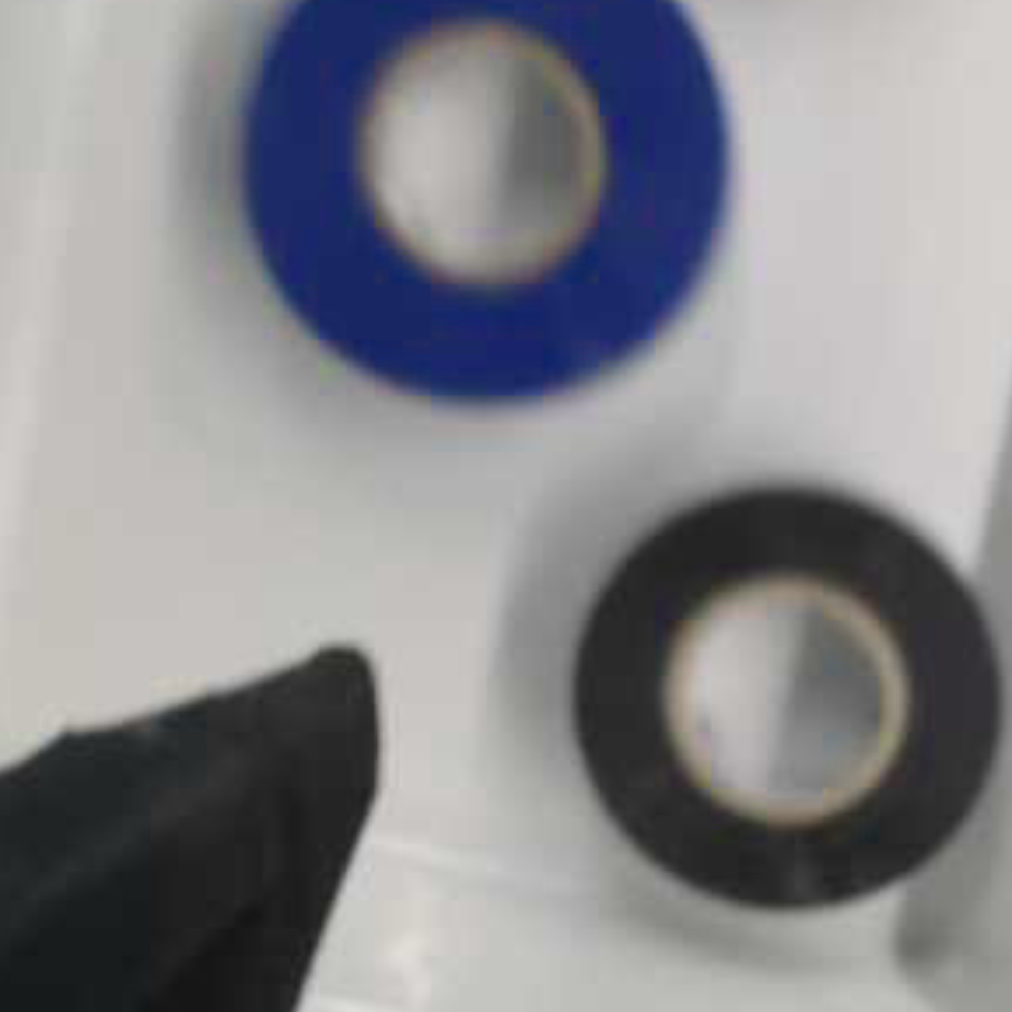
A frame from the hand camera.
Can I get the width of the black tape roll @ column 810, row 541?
2.6 inches
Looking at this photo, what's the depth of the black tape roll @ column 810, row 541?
13.4 inches
